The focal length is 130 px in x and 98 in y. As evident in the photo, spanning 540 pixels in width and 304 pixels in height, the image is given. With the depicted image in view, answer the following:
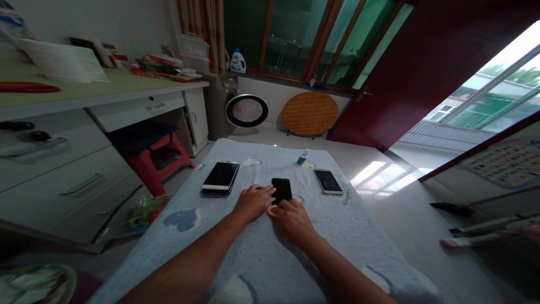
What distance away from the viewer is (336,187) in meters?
0.50

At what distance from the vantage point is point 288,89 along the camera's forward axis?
1.77m

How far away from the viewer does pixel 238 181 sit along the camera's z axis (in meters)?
0.46

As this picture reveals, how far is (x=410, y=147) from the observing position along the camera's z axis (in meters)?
3.33

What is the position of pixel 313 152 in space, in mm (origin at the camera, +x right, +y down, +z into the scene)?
(243, 0, 737)

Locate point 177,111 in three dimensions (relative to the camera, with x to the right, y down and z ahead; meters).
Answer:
(-0.592, -0.350, 0.899)

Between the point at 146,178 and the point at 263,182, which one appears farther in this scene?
the point at 146,178

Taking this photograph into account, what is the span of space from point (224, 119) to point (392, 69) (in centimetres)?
191.1

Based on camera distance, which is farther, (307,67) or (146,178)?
(307,67)

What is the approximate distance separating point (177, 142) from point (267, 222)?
0.88 meters

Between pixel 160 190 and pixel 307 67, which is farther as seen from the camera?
pixel 307 67

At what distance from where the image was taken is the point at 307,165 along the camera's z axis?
61.0cm

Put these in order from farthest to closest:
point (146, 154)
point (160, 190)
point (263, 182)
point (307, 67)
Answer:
1. point (307, 67)
2. point (160, 190)
3. point (146, 154)
4. point (263, 182)

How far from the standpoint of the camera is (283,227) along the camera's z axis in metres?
0.31

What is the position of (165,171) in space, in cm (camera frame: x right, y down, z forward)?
(-67.2, 16.2, 92.0)

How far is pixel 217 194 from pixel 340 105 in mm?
2113

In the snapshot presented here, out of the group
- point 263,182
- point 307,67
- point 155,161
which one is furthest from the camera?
point 307,67

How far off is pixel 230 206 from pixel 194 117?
94.2 centimetres

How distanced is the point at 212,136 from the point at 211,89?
590 millimetres

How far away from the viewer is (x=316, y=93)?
1731 mm

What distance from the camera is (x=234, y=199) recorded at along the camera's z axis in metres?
0.41

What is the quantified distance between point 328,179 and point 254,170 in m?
0.30

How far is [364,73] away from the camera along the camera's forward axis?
1557 millimetres
